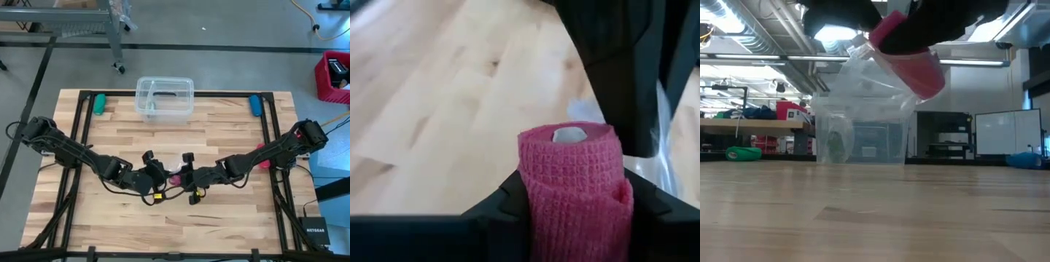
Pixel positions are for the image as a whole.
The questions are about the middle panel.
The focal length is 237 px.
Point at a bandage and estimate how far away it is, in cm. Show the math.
Location: (572, 172)
Edges: (526, 191), (633, 191)
Apparent size = 633 - 526 = 107 px
Physical size ~ 3.2 cm
Depth = focal length * physical size / apparent size = 237 * 3.2 / 107 = 7.1 cm
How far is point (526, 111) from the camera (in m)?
0.294
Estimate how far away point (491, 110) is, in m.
0.278
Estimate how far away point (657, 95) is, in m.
0.070
